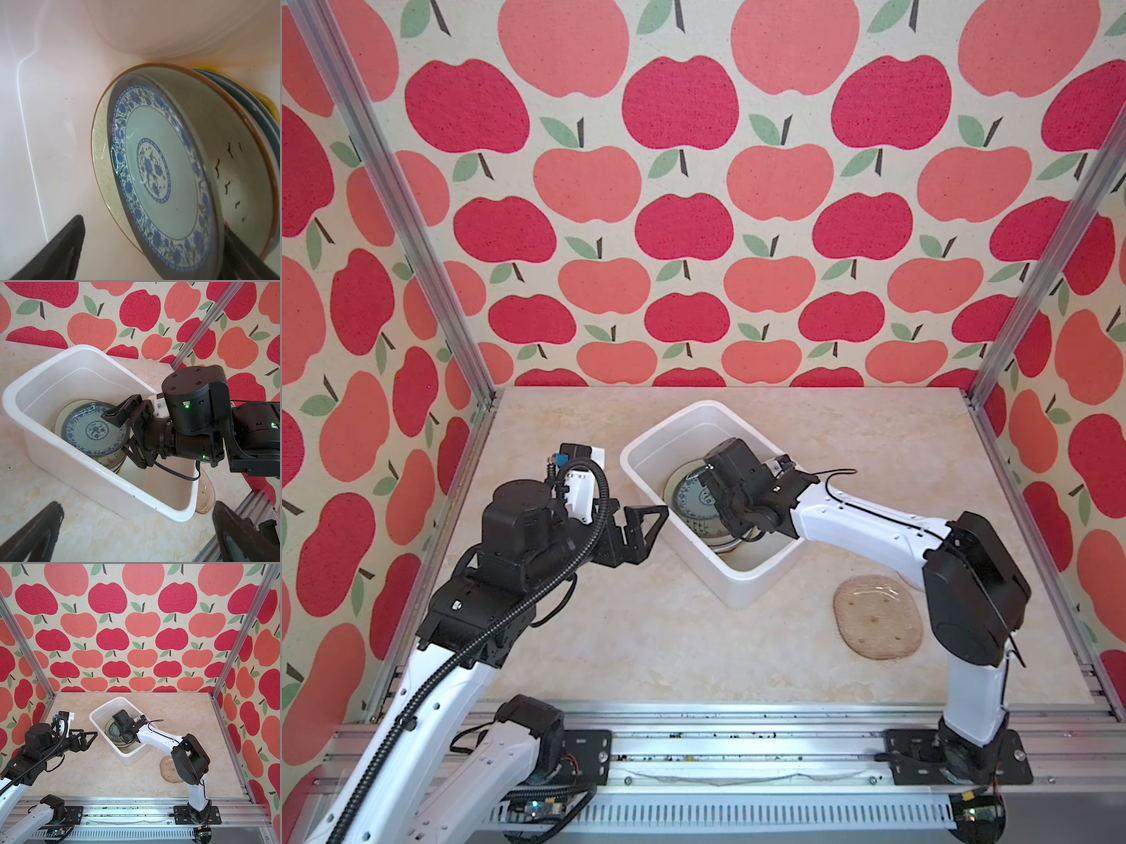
Prompt: What does the arm have to do, in the gripper's frame, to bring its fingertips to the blue-patterned plate seen at (155, 174)? Answer in inches. Answer in JSON. Positive means right and down and forward.
Response: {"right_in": 0.4, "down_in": 0.0, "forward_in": 1.6}

